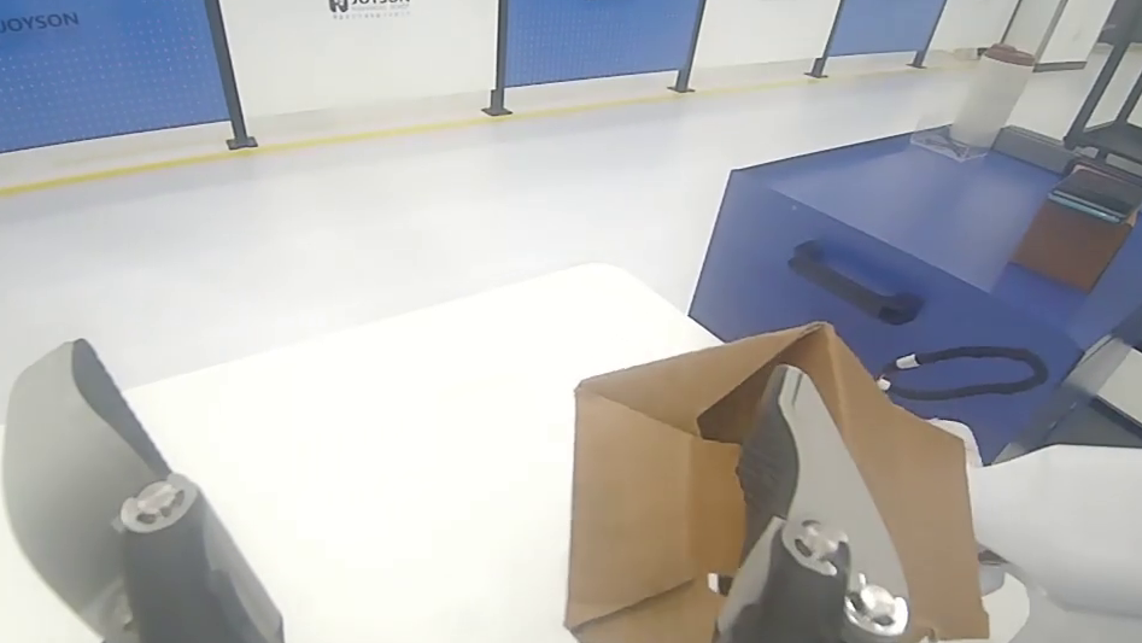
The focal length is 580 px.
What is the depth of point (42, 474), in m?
0.078
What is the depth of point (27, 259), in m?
2.098
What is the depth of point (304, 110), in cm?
297.0
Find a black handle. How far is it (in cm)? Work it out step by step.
Position in the image: (897, 308)
Edge pixels: (793, 252), (915, 316)
Size in the image = √((915 - 793)² + (316 - 252)²) = 138 px
Physical size ≈ 14.0 cm
Depth = focal length × physical size / size in the image = 580 × 14.0 / 138 = 58.8 cm
